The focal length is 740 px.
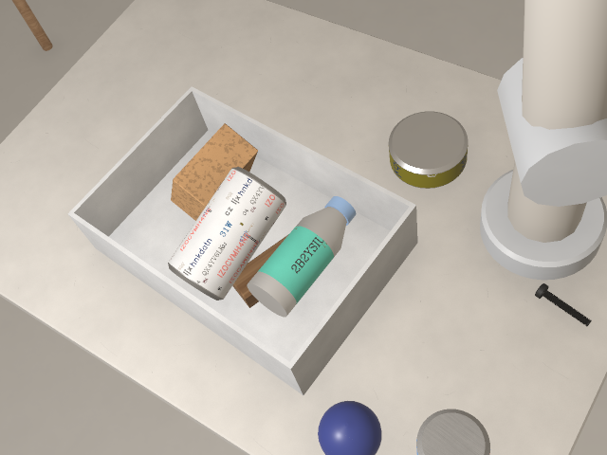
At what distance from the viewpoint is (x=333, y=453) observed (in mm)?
638

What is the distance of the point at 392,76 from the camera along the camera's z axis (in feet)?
2.945

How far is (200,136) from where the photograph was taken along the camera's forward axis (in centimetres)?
88.8

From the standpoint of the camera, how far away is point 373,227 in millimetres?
791

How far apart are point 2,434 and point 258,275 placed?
95.0 centimetres

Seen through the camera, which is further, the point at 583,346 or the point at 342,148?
the point at 342,148

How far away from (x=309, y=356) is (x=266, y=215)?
0.143m

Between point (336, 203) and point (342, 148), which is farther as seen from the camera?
point (342, 148)

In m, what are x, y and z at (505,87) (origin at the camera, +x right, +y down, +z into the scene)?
(0.171, -0.118, 0.628)

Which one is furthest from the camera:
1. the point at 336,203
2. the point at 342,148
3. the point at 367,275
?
the point at 342,148

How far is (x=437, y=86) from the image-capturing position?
2.883ft

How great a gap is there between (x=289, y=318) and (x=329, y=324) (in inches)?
3.37

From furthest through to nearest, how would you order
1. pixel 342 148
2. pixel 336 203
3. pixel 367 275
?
pixel 342 148, pixel 336 203, pixel 367 275

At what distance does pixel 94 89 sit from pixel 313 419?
0.530m

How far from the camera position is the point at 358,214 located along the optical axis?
0.802 m

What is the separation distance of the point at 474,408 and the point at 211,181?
0.342m

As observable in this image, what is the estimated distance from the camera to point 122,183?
81.2 cm

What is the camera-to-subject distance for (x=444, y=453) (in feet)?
1.756

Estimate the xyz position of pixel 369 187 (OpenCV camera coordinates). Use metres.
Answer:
(0.066, -0.040, 0.737)

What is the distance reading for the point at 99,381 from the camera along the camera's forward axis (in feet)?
4.702

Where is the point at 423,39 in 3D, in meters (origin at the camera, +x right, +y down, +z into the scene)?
(0.285, -0.447, 1.756)

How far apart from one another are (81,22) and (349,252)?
1472mm
